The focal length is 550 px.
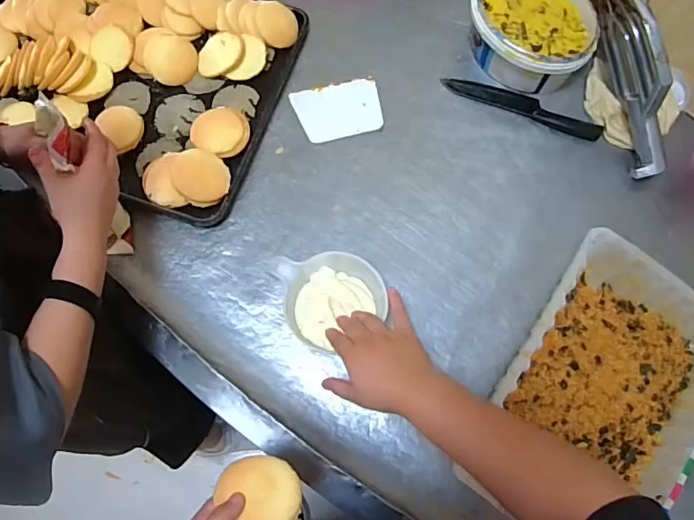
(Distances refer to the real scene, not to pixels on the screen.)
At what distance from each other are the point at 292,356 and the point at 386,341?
0.524ft

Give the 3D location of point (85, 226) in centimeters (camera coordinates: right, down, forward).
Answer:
(-26.0, -2.6, 50.8)

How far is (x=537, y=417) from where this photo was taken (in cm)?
64.1

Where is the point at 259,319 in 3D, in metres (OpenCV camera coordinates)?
(-0.109, 0.077, 0.696)

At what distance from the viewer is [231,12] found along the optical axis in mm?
775

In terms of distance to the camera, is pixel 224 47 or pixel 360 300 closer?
pixel 360 300

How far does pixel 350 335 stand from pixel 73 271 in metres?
0.297

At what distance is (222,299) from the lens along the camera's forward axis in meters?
0.700

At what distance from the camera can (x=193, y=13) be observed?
774 mm

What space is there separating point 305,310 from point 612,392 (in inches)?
16.10

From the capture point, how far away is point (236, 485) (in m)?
0.469

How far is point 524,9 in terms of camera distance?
740 mm

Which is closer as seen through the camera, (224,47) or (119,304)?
(119,304)

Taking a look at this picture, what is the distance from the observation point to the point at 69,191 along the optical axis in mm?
513

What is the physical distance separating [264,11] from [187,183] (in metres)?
0.308

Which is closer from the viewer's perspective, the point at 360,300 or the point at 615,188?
the point at 360,300

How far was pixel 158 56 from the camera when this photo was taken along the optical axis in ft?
2.471

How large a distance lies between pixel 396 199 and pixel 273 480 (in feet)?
1.360

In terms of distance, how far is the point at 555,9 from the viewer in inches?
29.39

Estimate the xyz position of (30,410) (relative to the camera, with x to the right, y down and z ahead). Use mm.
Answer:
(-259, 139, 401)

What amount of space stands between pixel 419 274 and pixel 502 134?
25.5 centimetres
